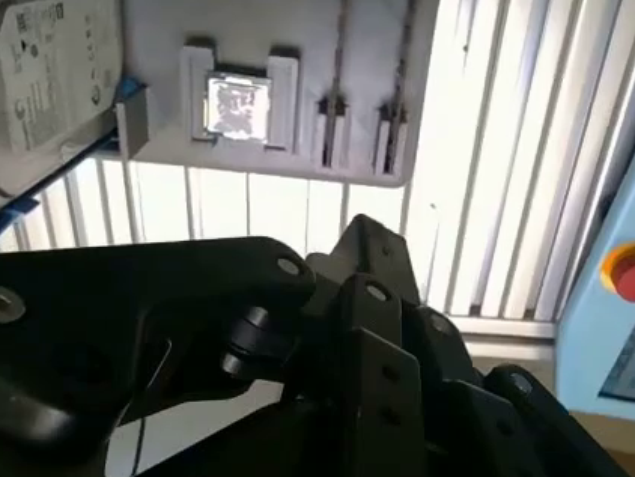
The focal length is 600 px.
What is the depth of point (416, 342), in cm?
11.7
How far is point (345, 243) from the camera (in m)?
0.16
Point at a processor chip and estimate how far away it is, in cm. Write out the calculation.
Location: (240, 98)
Edges: (234, 138), (240, 75)
Apparent span = √((240 − 234)² + (138 − 75)²) = 63 px
Real span ≈ 3.5 cm
Depth = focal length × real span / apparent span = 600 × 3.5 / 63 = 33.3 cm
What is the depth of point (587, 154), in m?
0.37
